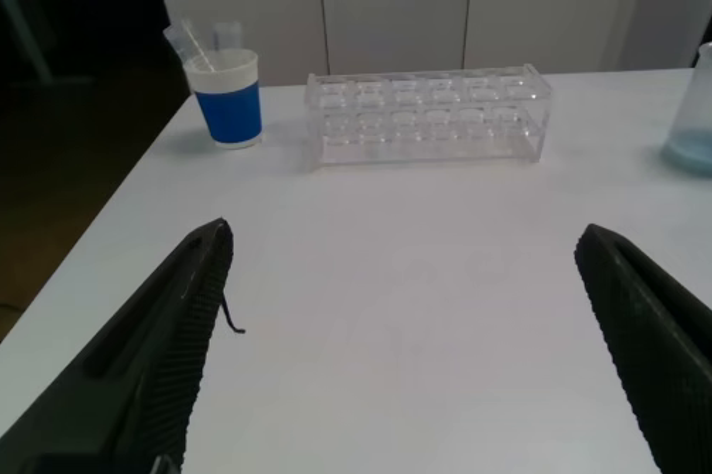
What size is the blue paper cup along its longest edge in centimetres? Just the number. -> 11
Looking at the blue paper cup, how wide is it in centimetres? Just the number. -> 6
